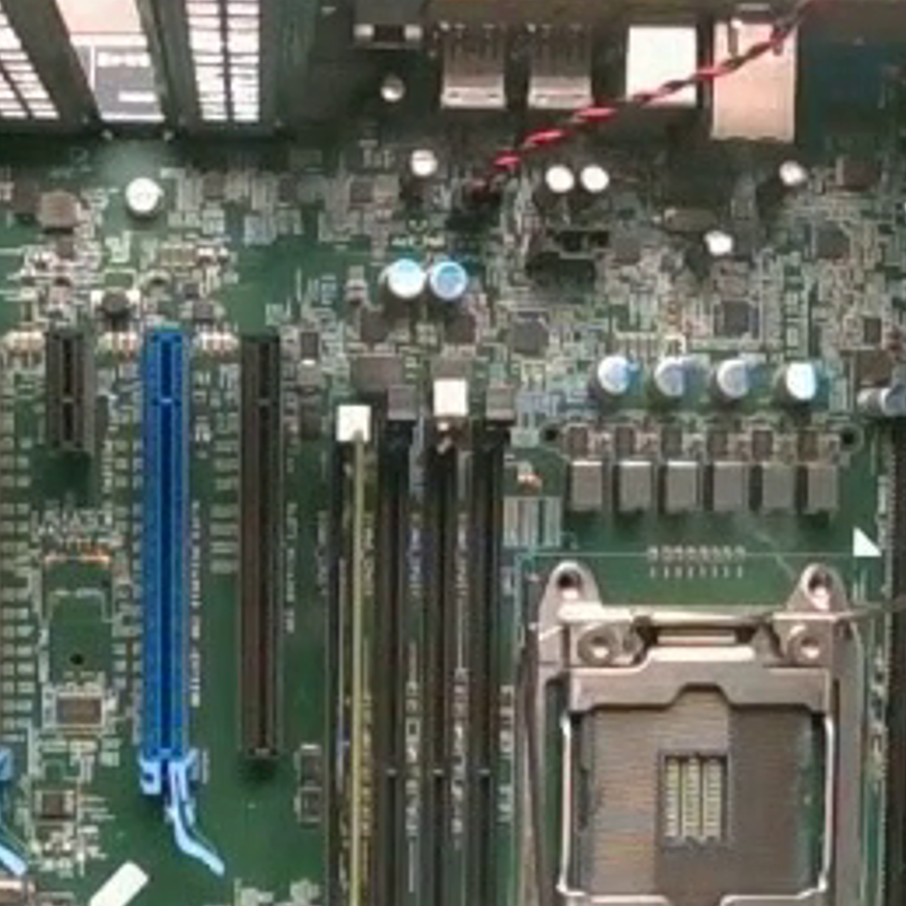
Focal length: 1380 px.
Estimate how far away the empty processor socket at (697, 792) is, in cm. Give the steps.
Real size ≈ 7.8 cm
Edges: (519, 792), (862, 792)
Apparent size = 862 - 519 = 343 px
Distance from the camera = focal length * real size / apparent size = 1380 * 7.8 / 343 = 31.4 cm
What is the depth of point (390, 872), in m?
0.301
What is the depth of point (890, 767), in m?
0.307
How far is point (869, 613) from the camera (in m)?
0.291
